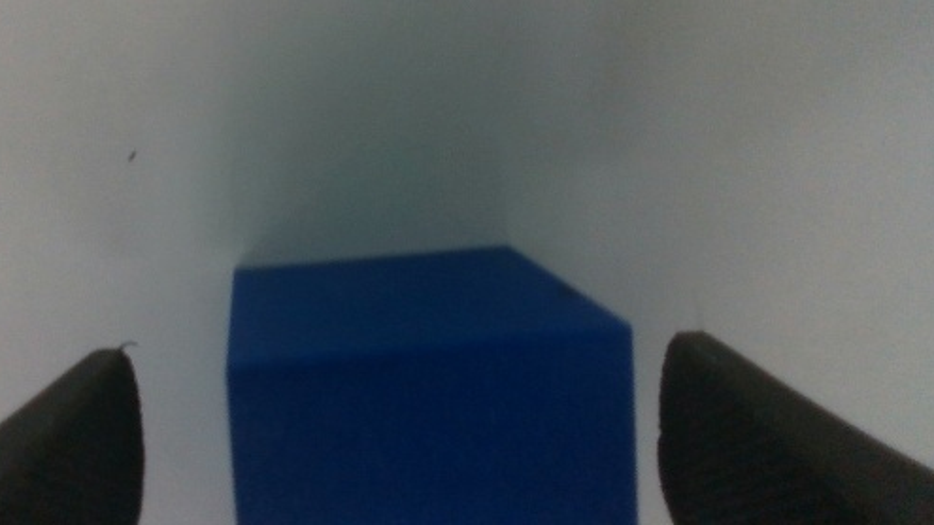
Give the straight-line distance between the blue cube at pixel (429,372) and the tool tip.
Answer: approx. 1 centimeter
